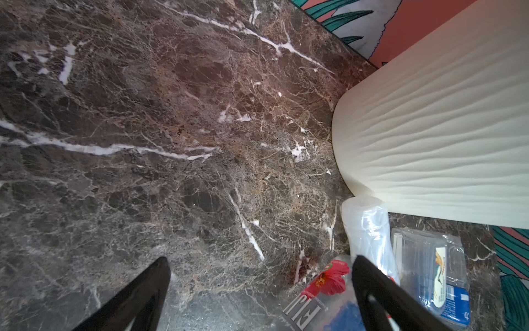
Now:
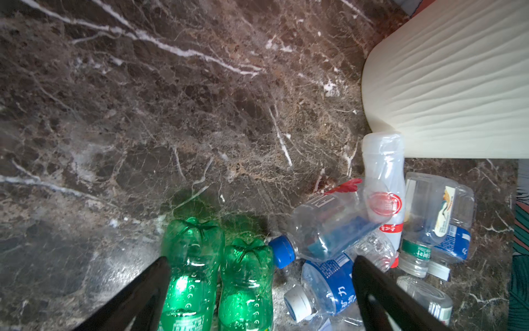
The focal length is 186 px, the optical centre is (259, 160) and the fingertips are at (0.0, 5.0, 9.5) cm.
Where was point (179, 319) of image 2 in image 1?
out of view
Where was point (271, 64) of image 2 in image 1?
[227, 139]
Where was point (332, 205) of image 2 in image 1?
[319, 321]
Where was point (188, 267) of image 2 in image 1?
out of view
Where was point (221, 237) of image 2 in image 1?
out of view
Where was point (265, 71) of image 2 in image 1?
[220, 150]
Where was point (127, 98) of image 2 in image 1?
[11, 235]
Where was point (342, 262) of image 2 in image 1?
out of view
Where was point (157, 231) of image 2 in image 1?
out of view
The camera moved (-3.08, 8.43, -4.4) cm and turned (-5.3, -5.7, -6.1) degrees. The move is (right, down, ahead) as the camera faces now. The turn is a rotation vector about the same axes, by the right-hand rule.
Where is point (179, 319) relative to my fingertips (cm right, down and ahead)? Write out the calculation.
Same point in image 1: out of view, so can't triangulate
Estimated depth ≈ 15.6 cm
Right of the camera ≈ -6.8 cm
Down from the camera ≈ 12.5 cm
Offset = (right, down, depth) − fingertips = (-6.8, 12.5, 15.6) − (0.0, 5.0, 9.5) = (-6.8, 7.5, 6.1) cm
Would the fingertips close on that exact spot? no
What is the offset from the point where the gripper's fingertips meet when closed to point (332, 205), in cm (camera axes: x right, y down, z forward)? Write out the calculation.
Same point in image 1: (319, 321)
Lens distortion: small
Corrected for the turn = (319, 321) rotated by (5.3, 5.7, 6.1) degrees = (319, 303)
Shift in y = 303 − 205 = 98 px
Pixels from centre = 303 − 160 = 143 px
Depth = (focal length × move down − pixels from centre × move ahead) ÷ shift = (186 × 8.43 − 143 × (-4.4)) ÷ 98 = (1567.98 − (-629.2)) ÷ 98 = 2197.18 ÷ 98 = 22.4 cm
Right of the camera ≈ 8.8 cm
Down from the camera ≈ 5.1 cm
Offset = (right, down, depth) − fingertips = (8.8, 5.1, 22.4) − (0.0, 5.0, 9.5) = (8.8, 0.1, 12.9) cm
Would the fingertips close on that exact spot? no
